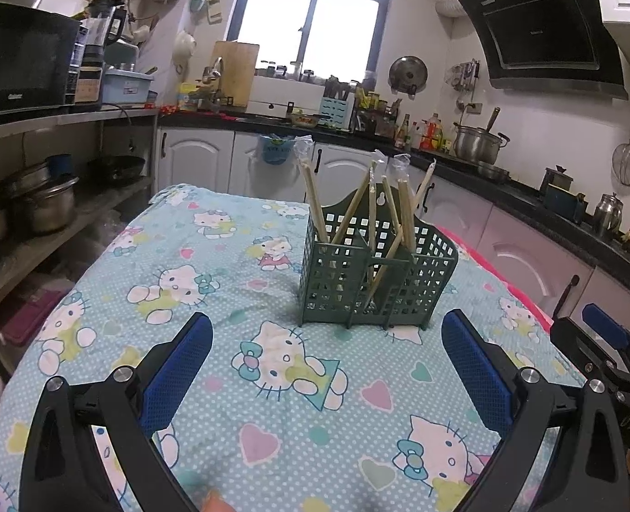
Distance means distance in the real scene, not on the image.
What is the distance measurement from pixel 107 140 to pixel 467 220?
5.676 ft

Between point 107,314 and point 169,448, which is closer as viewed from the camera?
point 169,448

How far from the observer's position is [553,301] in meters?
0.472

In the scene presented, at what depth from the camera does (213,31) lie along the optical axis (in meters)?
1.375

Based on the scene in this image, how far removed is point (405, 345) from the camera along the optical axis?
31.5 centimetres

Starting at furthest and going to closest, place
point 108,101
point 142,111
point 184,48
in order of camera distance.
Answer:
point 184,48, point 142,111, point 108,101

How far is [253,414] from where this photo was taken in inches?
8.03

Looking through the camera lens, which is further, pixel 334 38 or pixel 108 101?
pixel 334 38

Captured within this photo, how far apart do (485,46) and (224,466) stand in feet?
6.071

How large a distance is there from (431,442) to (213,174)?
142.9 centimetres

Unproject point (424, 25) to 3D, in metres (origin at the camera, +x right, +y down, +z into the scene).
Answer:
(0.831, -1.756, 1.498)

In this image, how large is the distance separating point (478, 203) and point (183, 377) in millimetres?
906

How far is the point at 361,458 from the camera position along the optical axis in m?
0.181

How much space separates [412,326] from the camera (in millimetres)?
349

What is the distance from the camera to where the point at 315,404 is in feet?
0.741

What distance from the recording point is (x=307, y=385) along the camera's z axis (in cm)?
24.4

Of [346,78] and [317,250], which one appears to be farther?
[346,78]

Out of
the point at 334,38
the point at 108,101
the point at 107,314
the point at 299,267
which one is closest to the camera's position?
the point at 107,314

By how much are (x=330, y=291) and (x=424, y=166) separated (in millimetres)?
963

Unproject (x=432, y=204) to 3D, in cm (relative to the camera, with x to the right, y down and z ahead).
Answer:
(46.6, -20.1, 103.4)

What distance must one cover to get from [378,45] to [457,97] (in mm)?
701

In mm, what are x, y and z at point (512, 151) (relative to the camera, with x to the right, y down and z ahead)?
(1045, -537, 1144)

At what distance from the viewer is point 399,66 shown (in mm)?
1604
